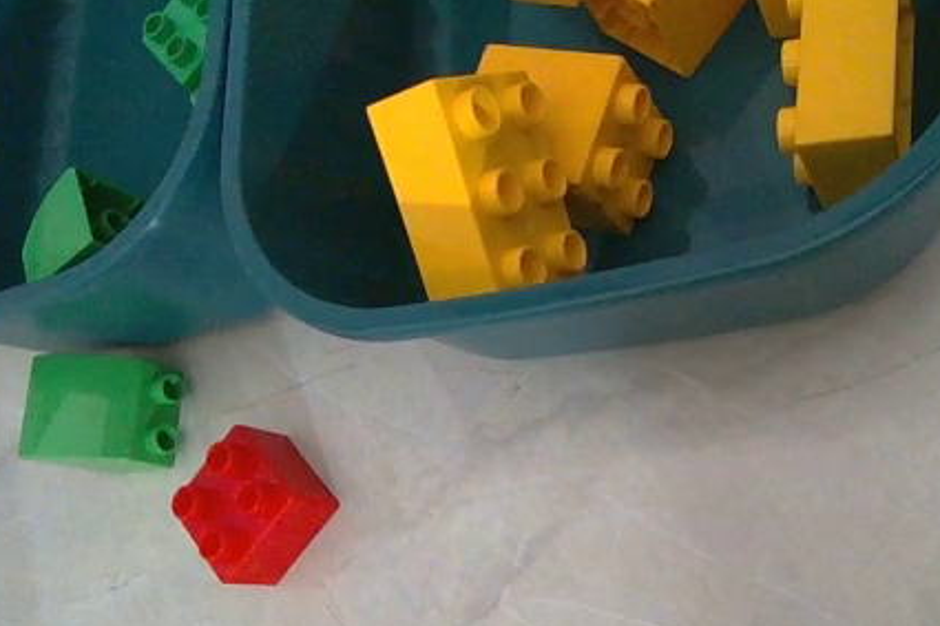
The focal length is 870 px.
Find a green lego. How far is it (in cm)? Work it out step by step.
Pixel: (102, 412)
Endpoints: (95, 467), (110, 358)
Size in pixels = sqrt((110 - 95)^2 + (467 - 358)^2) = 110 px
True size: about 3.3 cm
Depth = focal length * true size / size in pixels = 870 * 3.3 / 110 = 26.1 cm
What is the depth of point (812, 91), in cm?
17.5
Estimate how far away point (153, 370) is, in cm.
26.7
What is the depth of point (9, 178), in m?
0.309
